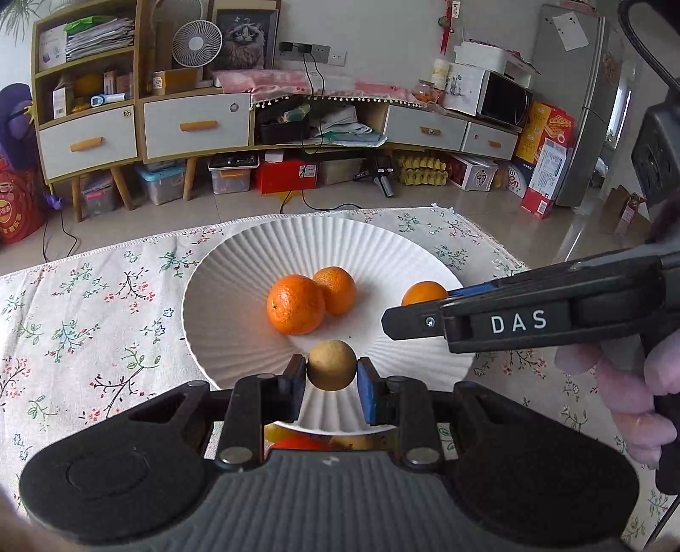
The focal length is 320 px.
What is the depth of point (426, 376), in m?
0.187
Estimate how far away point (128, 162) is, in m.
0.841
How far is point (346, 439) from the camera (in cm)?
16.1
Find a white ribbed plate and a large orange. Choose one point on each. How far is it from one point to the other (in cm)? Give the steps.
White ribbed plate: pixel (232, 340), depth ≈ 19.9 cm
Large orange: pixel (296, 305), depth ≈ 21.0 cm
Gap in the image plane ≈ 4.7 cm
Depth gap = 21.0 - 19.9 = 1.1 cm
Straight-line distance = sqrt(gap in the image plane^2 + depth gap^2) = sqrt(4.7^2 + 1.1^2) = 4.8 cm
